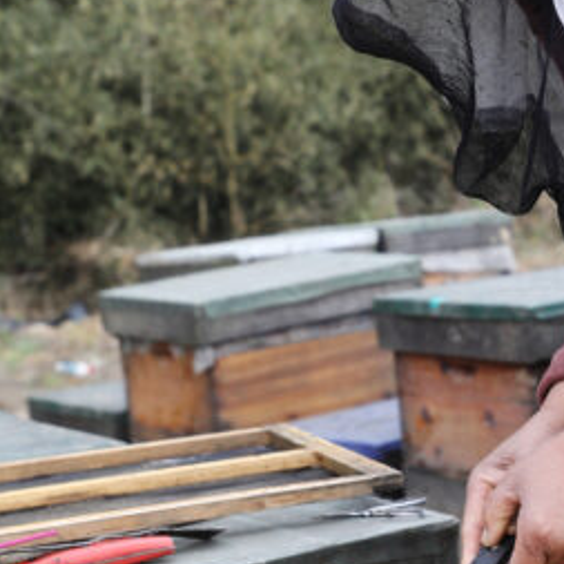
Q1. Quick one: depth of the wooden beehive box at pixel column 253, row 342?
A1. 337 centimeters.

Q2. Quick one: depth of the black mesh face net at pixel column 502, row 81?
A2. 176 centimeters.

Q3. Quick one: depth of the spot at pixel column 275, row 313?
A3. 339 centimeters.

Q4. Quick one: depth of the spot at pixel column 279, row 304?
A4. 334 centimeters.

Q5. Quick one: depth of the spot at pixel column 232, row 377?
A5. 334 centimeters.

Q6. Quick one: depth of the spot at pixel column 417, row 3?
A6. 173 centimeters.

Q7. Using depth, how far is the black mesh face net at pixel column 502, row 81 from the wooden beehive box at pixel column 253, row 342?
A7. 168 centimeters.

